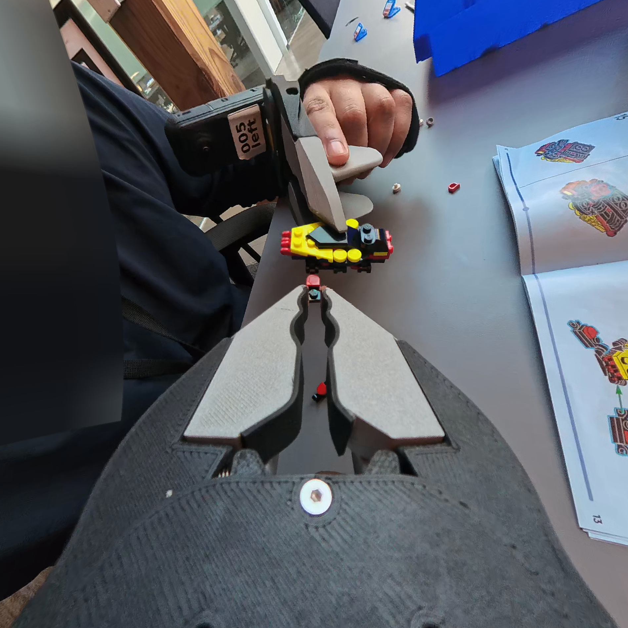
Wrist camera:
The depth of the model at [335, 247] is 153 millimeters.
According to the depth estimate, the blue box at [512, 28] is 284 millimeters from the camera.
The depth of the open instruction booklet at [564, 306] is 149 millimeters.
